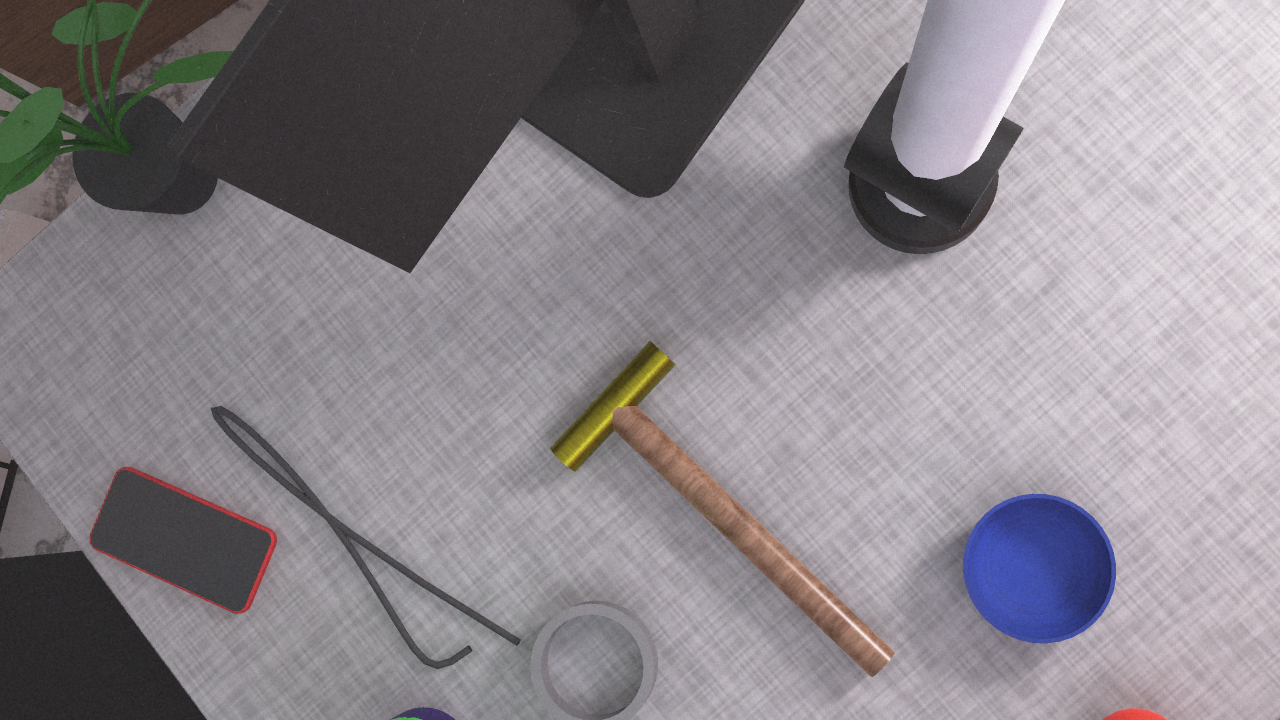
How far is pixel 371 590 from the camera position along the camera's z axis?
0.971 meters

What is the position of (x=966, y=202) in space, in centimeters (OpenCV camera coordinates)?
(20.7, -10.0, 80.1)

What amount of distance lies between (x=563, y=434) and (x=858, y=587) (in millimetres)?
244

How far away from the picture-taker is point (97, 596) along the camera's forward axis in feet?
5.501

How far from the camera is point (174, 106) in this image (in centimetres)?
181.4

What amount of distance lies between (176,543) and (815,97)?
604mm

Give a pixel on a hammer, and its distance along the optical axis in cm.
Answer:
(712, 501), 91.5 cm

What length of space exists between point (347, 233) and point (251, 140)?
0.149 m

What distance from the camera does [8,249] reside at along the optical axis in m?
1.541

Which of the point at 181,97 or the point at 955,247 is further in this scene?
the point at 181,97

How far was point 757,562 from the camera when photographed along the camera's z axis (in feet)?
2.987

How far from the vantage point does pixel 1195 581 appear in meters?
0.888

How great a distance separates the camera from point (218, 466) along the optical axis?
0.998 meters

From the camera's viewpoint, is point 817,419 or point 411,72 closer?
point 411,72

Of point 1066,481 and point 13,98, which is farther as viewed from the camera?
point 13,98

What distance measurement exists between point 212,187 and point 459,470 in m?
0.306

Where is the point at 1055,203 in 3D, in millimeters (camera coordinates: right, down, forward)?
(305, -115, 925)

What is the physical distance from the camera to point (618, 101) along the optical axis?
3.179ft
